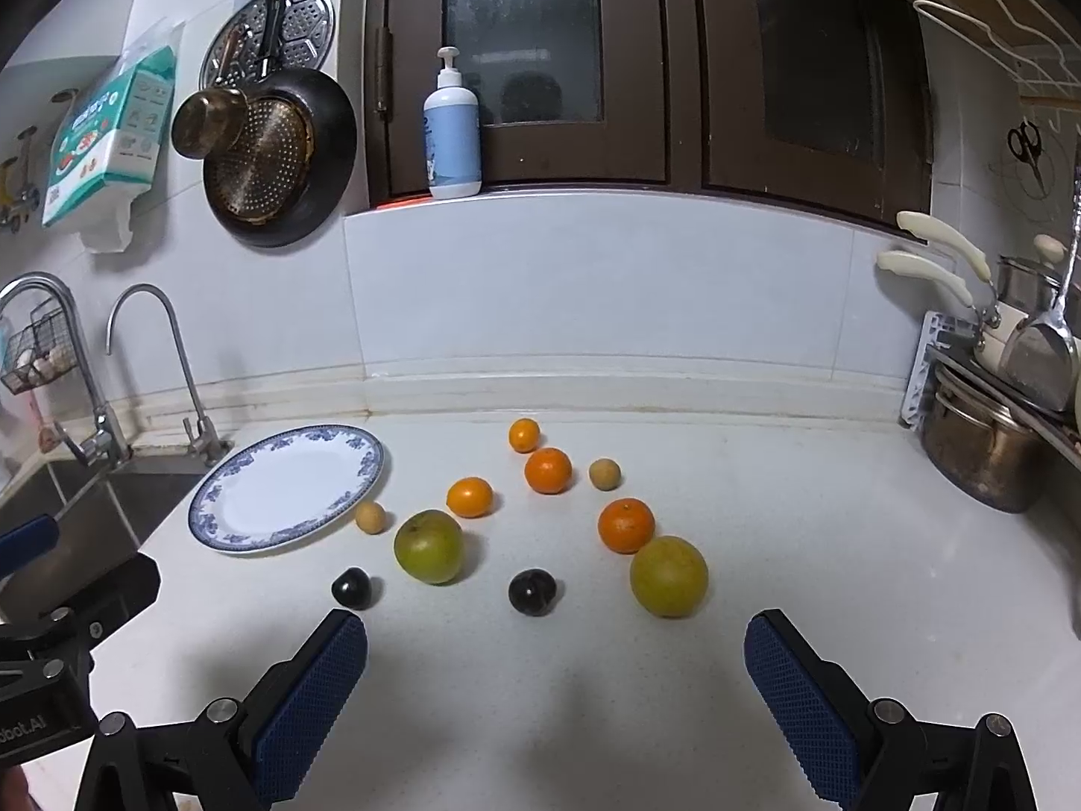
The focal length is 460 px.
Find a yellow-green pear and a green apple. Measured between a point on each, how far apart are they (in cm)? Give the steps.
Yellow-green pear: at (669, 577), depth ≈ 25.9 cm
Green apple: at (429, 547), depth ≈ 28.5 cm
Offset across the image ≈ 14.9 cm
Depth offset = 28.5 - 25.9 = 2.6 cm
Distance = √(offset across the image² + depth offset²) = √(14.9² + 2.6²) = 15.1 cm
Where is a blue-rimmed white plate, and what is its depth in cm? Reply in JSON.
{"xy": [367, 459], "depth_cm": 43.1}
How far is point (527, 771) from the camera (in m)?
0.20
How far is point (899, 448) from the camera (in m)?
0.46
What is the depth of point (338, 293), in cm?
47.4
